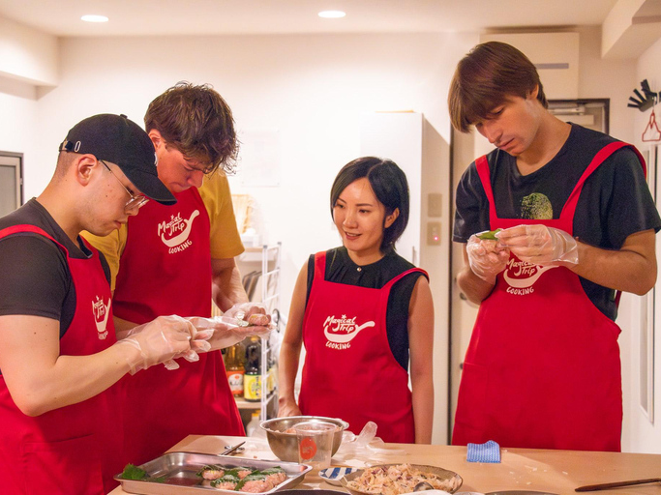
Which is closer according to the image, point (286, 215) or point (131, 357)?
point (131, 357)

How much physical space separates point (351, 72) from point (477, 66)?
3.06 metres

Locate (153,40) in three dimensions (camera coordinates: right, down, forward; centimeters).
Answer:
(-128, -150, 481)

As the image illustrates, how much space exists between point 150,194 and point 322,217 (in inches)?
133

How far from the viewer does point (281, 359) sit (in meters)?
2.09

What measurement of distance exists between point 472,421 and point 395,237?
0.61 meters

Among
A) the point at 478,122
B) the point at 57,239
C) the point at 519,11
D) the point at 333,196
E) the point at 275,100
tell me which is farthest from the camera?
the point at 275,100

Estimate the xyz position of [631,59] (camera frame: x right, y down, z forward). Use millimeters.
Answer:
(1992, -1246, 4378)

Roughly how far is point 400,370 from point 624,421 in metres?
3.08

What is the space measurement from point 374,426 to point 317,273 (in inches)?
22.8

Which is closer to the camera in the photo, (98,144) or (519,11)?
(98,144)

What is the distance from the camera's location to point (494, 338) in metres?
1.83

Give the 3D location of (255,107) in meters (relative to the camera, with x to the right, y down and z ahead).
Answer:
(-0.54, -1.01, 4.79)

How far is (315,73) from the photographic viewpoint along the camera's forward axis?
4723mm

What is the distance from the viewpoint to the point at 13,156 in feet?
15.5

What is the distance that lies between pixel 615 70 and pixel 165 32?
3088 millimetres

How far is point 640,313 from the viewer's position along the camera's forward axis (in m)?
4.04

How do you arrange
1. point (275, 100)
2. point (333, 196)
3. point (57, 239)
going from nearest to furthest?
point (57, 239) → point (333, 196) → point (275, 100)

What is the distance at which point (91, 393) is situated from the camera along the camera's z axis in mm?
1339

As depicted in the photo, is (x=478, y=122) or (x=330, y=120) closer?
(x=478, y=122)

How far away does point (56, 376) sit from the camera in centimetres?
127

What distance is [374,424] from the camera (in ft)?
5.48

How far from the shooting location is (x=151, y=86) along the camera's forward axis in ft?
15.9
